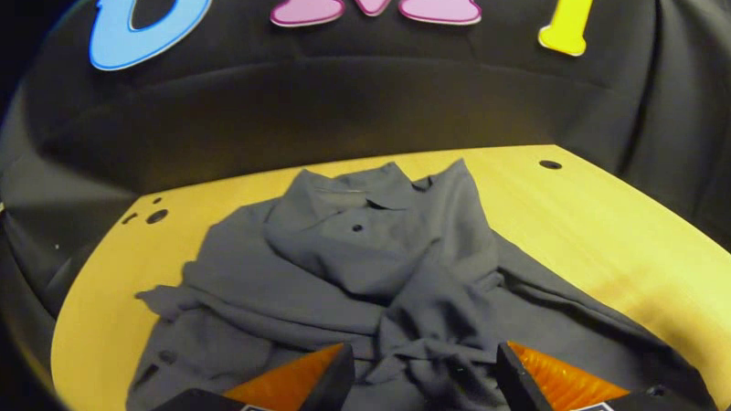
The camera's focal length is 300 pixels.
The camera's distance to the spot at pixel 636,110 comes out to forty-five centimetres.
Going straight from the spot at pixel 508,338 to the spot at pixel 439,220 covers seventeen centimetres.
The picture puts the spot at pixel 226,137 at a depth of fifty-three centimetres.
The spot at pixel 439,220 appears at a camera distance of thirty-three centimetres.
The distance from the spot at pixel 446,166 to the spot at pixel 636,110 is fifty-four centimetres.
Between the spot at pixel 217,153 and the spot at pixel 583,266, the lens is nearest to the spot at pixel 583,266.
